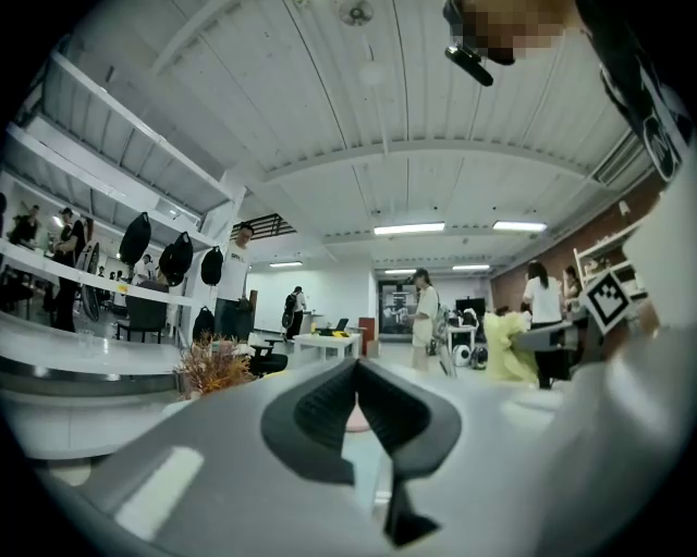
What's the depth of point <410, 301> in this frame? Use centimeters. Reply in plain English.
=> I'd estimate 501cm.
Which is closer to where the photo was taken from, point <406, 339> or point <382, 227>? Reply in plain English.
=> I'd say point <382, 227>.
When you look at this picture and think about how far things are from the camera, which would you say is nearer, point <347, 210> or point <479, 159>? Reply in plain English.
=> The closer one is point <479, 159>.
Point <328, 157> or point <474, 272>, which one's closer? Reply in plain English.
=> Point <328, 157> is closer.
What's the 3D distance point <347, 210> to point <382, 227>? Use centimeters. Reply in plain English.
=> Just about 77cm.
